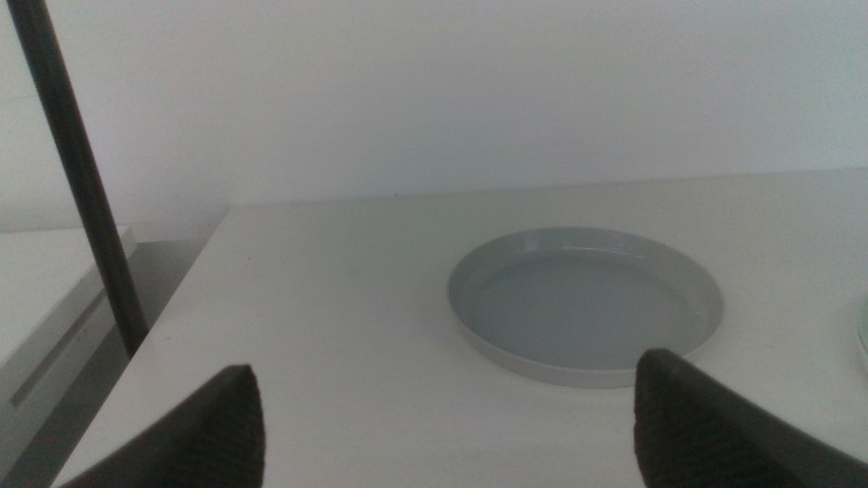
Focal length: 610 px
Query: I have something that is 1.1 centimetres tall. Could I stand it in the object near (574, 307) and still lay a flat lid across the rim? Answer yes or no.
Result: yes
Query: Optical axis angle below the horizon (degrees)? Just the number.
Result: 27
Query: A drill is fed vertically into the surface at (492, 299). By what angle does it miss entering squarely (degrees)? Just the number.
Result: 0
